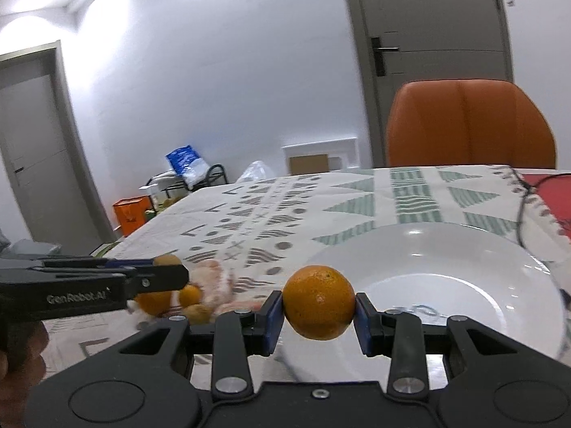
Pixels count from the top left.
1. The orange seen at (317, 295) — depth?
11.9 centimeters
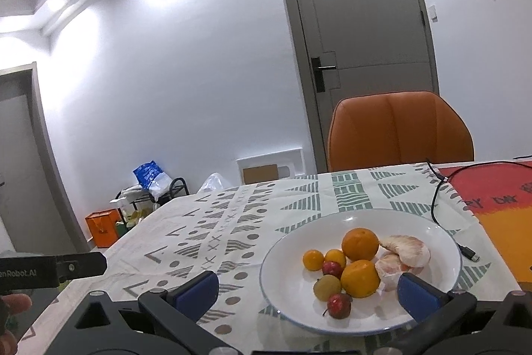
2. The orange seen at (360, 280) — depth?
25.5 centimeters
